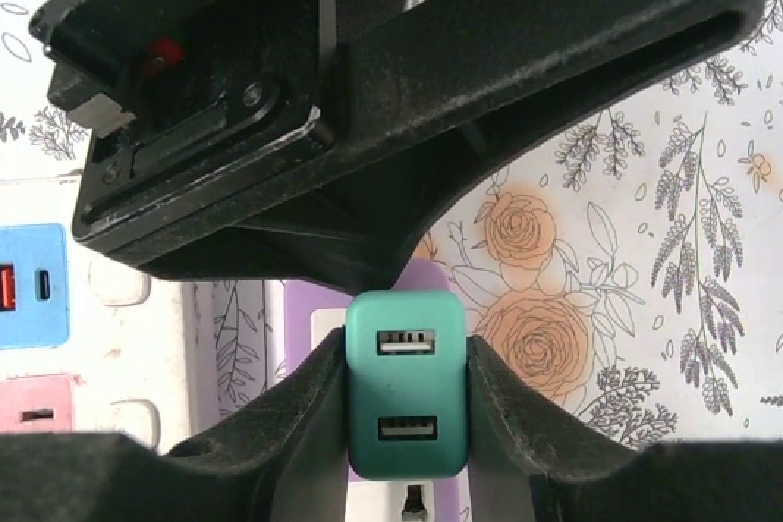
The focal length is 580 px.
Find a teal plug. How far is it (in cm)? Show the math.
Location: (406, 386)
Edges: (406, 291), (406, 480)
Apparent size = 480 - 291 = 189 px
Real size ≈ 3.9 cm
Distance = focal length · real size / apparent size = 580 · 3.9 / 189 = 12.0 cm
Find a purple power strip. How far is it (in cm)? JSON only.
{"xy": [302, 326], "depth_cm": 16.5}
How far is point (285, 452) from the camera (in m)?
0.072
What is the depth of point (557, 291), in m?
0.206
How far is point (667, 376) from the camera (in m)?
0.207
